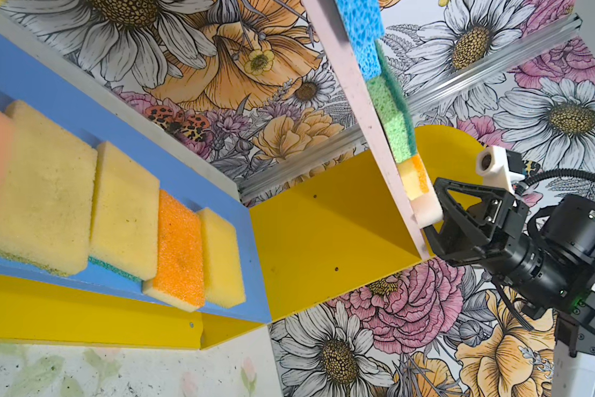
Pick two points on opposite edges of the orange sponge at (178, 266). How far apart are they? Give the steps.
Real size ≈ 11.5 cm
Edges: (171, 305), (189, 209)
Size in pixels = √((189 - 171)² + (305 - 209)²) = 98 px
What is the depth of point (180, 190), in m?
0.486
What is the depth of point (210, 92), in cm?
76.2
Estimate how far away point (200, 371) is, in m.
0.603
